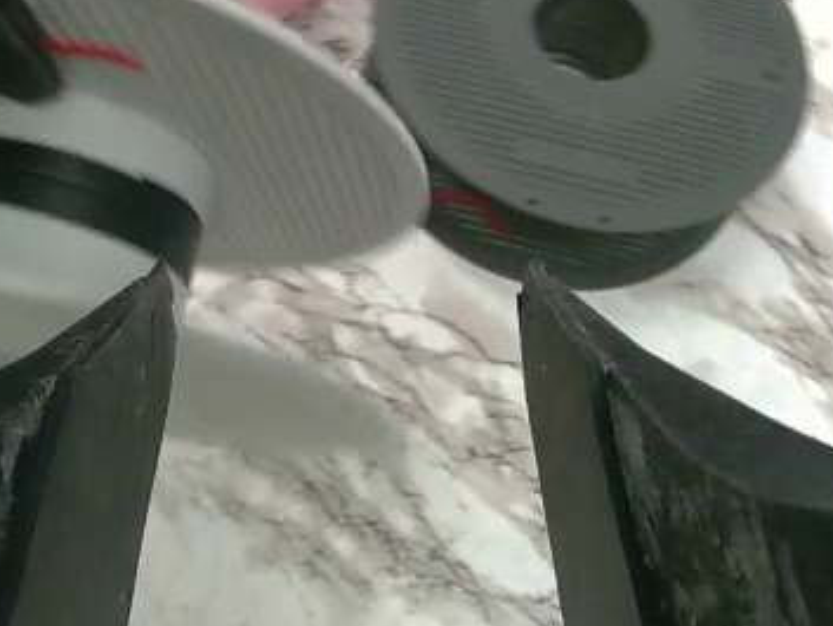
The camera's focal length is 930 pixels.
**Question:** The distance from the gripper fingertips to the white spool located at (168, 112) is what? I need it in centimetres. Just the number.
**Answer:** 9.2

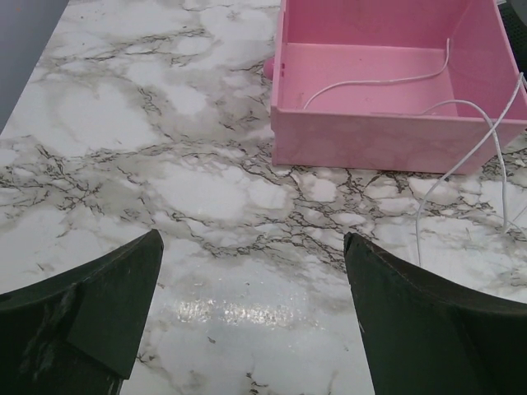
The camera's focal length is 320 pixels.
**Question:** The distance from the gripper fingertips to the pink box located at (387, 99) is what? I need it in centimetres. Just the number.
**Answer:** 22.1

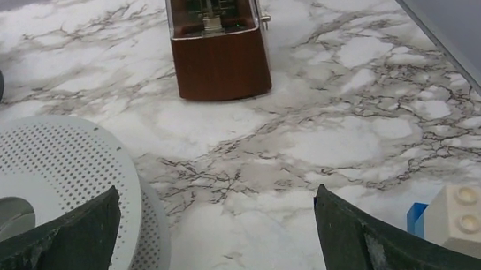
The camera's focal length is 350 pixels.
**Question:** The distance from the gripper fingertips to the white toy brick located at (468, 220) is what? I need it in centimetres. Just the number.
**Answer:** 13.3

